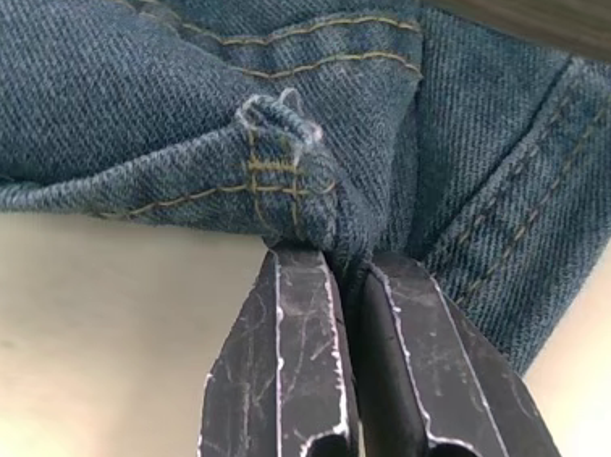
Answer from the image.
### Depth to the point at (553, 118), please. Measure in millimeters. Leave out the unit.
107

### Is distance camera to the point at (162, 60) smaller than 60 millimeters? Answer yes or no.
No.

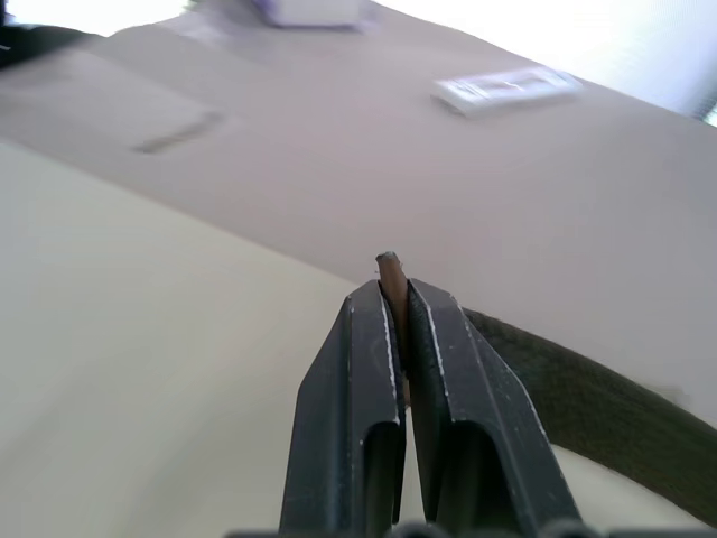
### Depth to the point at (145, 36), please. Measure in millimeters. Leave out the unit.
291

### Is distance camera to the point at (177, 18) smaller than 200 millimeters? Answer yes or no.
No.

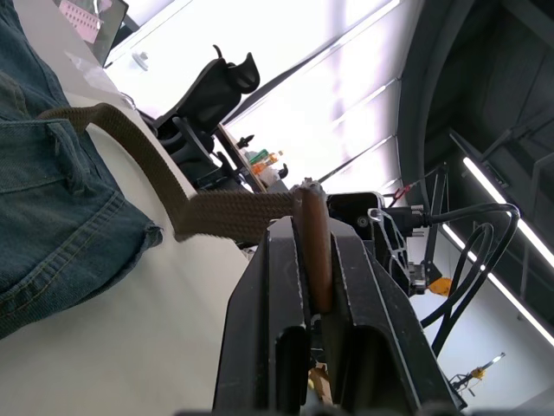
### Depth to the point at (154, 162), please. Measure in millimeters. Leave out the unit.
422

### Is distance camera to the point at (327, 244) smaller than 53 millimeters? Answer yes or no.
No.

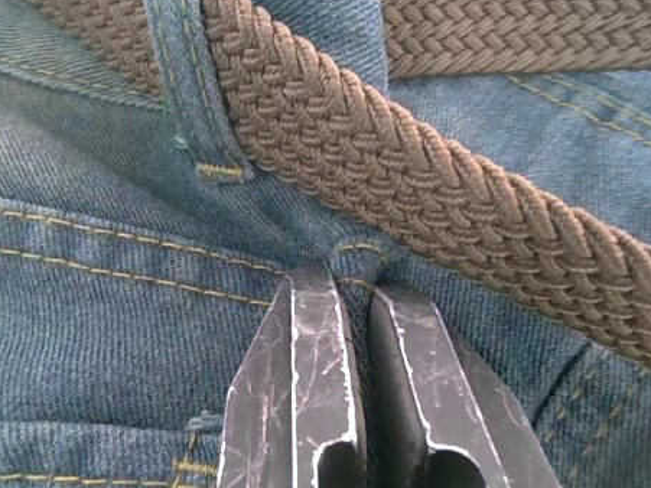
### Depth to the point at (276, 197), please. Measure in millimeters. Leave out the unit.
98

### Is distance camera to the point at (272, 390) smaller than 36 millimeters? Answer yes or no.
No.

